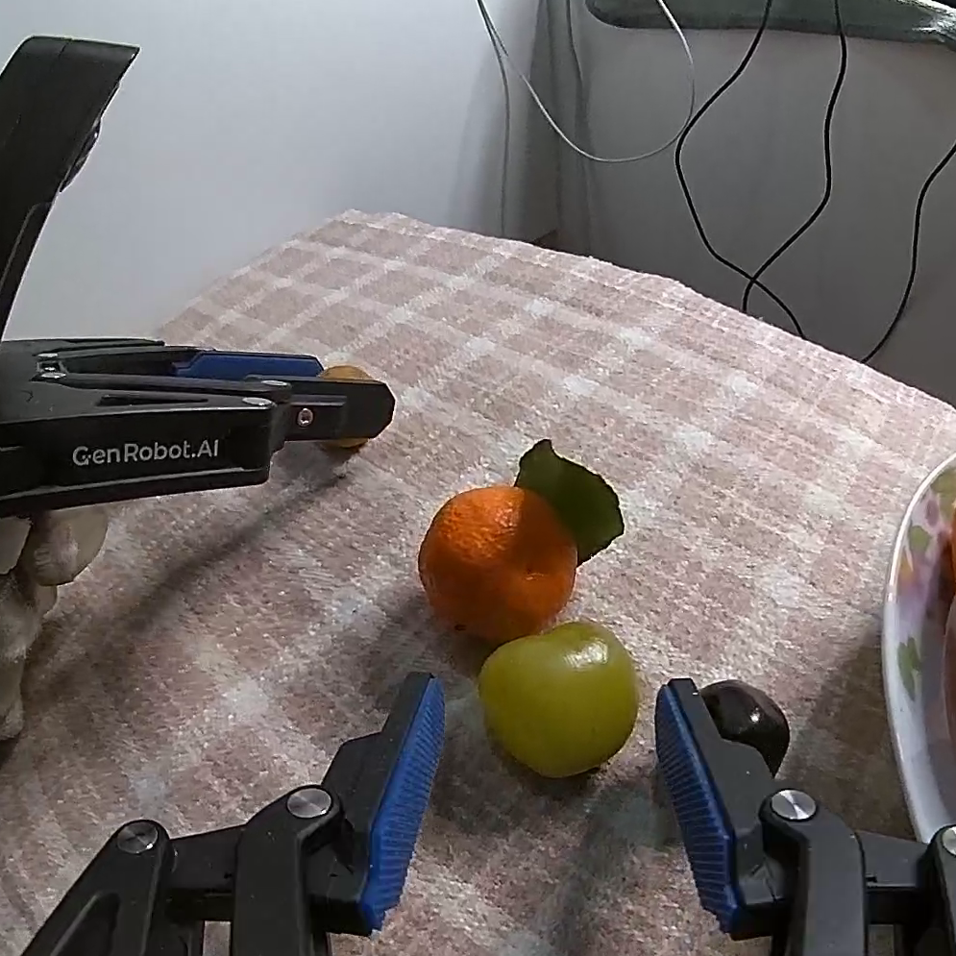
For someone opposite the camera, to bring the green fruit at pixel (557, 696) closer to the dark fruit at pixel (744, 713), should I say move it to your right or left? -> left
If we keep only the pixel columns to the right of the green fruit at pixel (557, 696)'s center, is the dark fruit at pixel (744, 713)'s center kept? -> yes
